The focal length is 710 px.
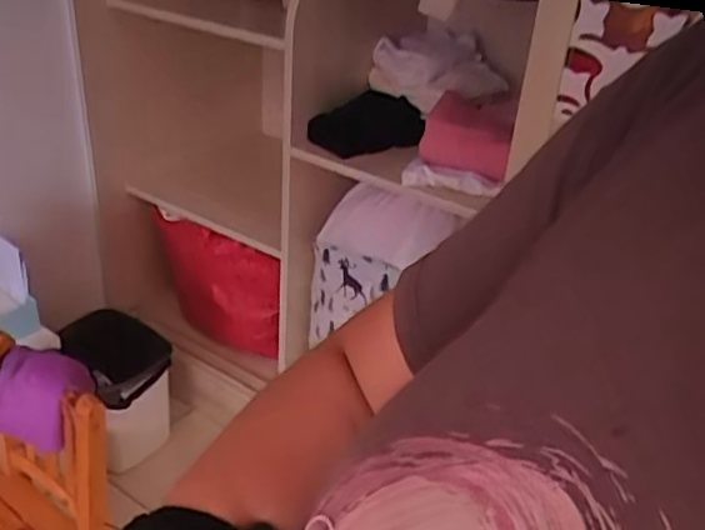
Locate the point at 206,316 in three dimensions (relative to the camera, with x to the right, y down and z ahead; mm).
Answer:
(-312, 111, 1531)

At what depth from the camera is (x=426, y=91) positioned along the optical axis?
4.342ft

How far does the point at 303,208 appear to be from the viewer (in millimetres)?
1328

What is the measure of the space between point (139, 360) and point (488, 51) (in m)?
0.91

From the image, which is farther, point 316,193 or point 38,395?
point 316,193

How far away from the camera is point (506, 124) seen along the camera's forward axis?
135.2 centimetres

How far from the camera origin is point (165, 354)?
4.800ft

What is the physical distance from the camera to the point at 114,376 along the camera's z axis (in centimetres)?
143.9

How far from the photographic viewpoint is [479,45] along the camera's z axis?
4.452ft

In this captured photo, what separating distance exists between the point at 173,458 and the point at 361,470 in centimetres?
148.4

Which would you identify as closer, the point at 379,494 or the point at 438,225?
the point at 379,494

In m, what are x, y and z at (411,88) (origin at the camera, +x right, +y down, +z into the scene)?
(0.112, -0.333, 1.344)

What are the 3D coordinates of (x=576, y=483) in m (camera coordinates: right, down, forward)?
(0.057, 0.056, 0.182)

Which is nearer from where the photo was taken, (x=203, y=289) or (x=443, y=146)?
(x=443, y=146)

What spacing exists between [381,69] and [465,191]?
309mm

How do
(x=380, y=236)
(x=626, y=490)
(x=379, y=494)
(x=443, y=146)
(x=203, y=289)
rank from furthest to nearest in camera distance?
(x=203, y=289), (x=380, y=236), (x=443, y=146), (x=379, y=494), (x=626, y=490)

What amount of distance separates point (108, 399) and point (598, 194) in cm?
127.8

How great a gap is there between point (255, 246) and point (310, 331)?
22.4 cm

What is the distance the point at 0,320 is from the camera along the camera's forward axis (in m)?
1.22

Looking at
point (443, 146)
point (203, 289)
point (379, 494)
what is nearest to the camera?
point (379, 494)

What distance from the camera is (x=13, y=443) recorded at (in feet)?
3.81

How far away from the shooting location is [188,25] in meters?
1.10

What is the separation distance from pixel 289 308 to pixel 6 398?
0.60 metres
